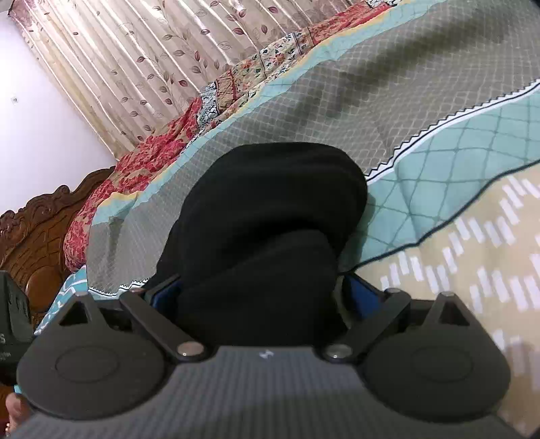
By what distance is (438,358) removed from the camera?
0.044 meters

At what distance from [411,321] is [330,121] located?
34.2 cm

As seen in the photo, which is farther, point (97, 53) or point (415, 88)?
point (97, 53)

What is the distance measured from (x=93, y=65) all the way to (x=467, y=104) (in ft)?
5.457

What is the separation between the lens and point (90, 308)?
65mm

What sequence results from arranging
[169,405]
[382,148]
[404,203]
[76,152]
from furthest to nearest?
[76,152], [382,148], [404,203], [169,405]

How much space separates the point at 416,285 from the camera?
0.415 ft

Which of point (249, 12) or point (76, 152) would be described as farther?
point (76, 152)

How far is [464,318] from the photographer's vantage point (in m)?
0.060

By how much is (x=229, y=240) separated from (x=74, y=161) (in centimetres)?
148.8

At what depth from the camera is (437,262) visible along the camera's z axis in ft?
0.397

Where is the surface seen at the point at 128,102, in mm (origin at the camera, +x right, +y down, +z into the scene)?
(-774, -645, 1164)

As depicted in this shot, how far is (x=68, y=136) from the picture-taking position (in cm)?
110.5

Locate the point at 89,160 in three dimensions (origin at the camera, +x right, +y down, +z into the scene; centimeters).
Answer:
(-102.8, -32.8, 119.3)

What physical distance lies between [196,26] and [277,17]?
1.202 feet

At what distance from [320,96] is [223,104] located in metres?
0.544

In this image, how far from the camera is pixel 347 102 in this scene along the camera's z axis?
33.8cm

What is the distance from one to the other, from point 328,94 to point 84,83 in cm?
155.0

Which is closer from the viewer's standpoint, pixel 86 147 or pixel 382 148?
pixel 382 148

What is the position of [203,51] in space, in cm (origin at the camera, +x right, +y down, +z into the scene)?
(-28.0, -74.7, 94.5)

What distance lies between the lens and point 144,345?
5.3cm

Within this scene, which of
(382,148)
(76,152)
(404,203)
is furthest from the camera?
(76,152)

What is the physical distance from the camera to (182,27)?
2.847 ft
